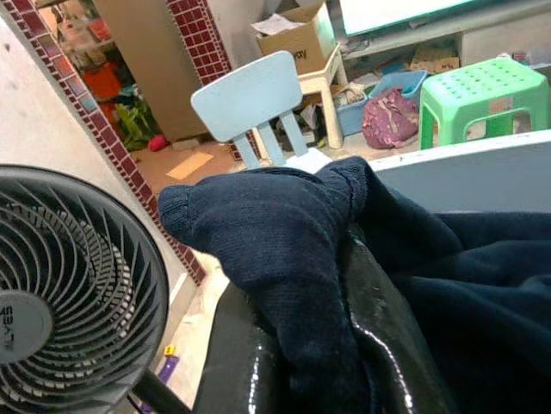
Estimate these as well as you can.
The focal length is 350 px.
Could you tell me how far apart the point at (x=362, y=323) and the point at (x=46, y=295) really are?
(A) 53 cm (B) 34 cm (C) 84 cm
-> B
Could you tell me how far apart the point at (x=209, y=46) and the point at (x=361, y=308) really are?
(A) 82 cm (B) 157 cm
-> B
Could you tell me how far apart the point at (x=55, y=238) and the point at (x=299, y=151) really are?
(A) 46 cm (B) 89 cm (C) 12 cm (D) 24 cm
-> B
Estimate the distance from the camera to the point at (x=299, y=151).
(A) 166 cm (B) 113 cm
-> B
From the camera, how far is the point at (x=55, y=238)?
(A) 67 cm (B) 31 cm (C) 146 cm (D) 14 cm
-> B
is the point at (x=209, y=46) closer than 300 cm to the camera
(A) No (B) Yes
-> B
